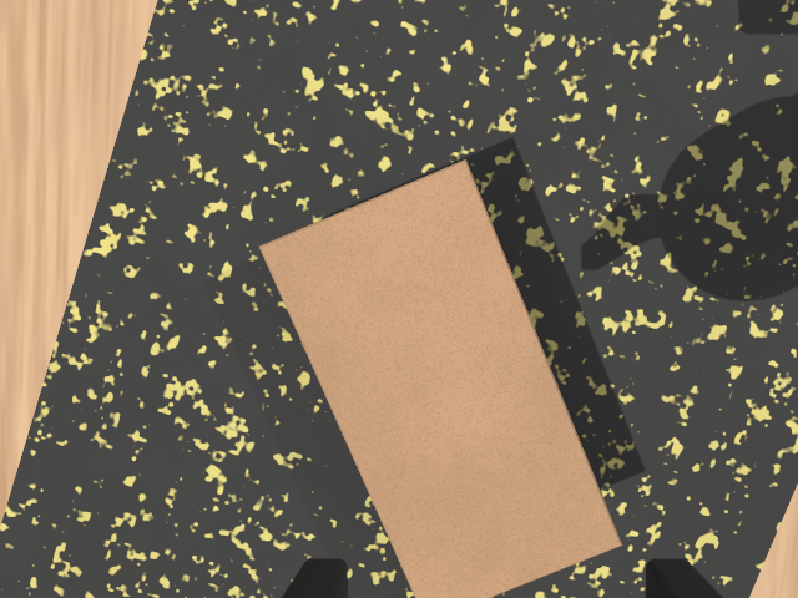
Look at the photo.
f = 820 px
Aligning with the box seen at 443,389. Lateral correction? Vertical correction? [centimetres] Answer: left by 1.0 and up by 0.1
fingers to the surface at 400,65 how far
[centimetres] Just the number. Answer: 29.3
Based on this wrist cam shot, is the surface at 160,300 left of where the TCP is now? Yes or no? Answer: yes
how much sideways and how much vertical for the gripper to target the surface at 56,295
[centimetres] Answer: left by 20.3 and up by 3.4
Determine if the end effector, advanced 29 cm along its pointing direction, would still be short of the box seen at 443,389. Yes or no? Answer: no
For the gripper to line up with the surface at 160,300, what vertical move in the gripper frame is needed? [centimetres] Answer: up by 3.2
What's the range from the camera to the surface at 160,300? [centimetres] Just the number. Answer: 40.8
